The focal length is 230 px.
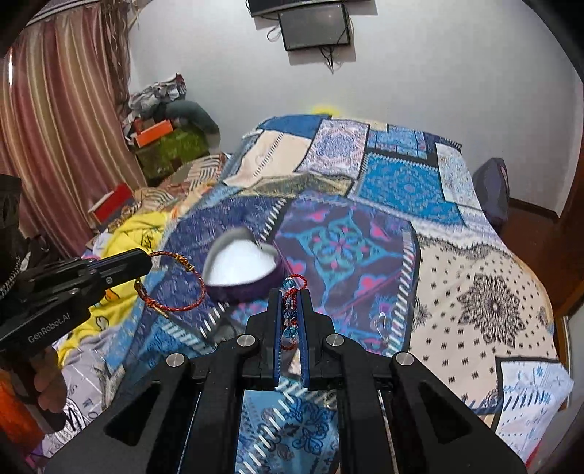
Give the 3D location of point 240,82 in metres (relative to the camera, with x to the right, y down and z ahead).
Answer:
(-0.312, -1.129, 1.292)

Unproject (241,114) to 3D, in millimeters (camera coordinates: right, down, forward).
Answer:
(-327, -953, 1479)

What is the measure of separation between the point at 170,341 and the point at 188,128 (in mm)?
1712

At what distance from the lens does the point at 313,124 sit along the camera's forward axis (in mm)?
712

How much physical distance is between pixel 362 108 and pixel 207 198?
120.0cm

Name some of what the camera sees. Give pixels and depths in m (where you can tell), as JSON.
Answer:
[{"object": "purple heart-shaped tin", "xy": [241, 270], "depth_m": 0.273}, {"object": "red-and-gold braided cord bangle", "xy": [175, 284]}, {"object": "patchwork quilt", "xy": [475, 292], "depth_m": 0.183}]

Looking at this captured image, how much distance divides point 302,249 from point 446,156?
1.953ft

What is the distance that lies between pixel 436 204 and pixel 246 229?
17.00 inches

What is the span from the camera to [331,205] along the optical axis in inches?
13.68

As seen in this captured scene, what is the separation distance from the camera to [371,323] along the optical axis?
22.5 cm

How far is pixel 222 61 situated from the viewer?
3.917ft

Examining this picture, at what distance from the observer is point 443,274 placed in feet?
0.746

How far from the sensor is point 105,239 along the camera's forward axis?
714 mm

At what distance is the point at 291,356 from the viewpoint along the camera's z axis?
0.207m

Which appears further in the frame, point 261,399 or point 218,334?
point 218,334

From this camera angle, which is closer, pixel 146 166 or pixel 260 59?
pixel 260 59

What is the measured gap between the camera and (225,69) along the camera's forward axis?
1.244 metres

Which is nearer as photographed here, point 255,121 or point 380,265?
point 380,265
